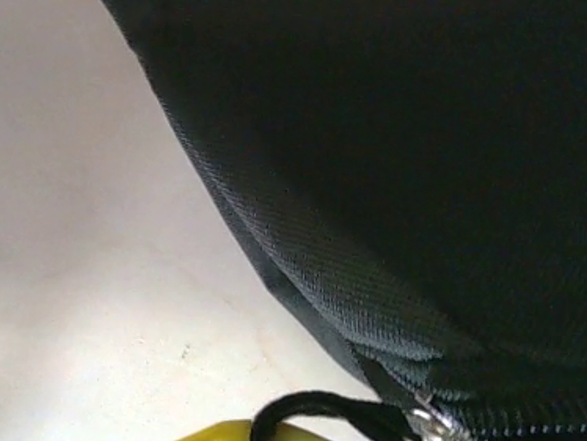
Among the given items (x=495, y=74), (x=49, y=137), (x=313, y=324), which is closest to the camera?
(x=495, y=74)

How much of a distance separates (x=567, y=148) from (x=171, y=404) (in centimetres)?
19.0

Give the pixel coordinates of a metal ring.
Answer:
(435,433)

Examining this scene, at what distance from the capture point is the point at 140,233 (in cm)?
26.7

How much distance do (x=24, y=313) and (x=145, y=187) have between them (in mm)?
106

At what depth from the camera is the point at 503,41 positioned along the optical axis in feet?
0.557

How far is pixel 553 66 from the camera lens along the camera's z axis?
166mm

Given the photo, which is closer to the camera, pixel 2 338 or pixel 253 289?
pixel 253 289

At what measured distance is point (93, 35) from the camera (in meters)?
0.269

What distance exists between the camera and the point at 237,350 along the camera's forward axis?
24.9cm

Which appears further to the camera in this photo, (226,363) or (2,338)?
(2,338)

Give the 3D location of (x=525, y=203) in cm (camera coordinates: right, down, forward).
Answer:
(6.0, -0.4, 16.5)

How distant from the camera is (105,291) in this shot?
0.280 meters

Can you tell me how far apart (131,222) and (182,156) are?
4.1 cm

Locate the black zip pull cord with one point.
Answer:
(320, 408)

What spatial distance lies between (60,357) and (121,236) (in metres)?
0.076

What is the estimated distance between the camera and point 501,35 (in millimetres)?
170

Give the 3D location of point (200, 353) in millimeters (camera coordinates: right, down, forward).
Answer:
(-40, 57, 258)

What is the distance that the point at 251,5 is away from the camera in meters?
0.199
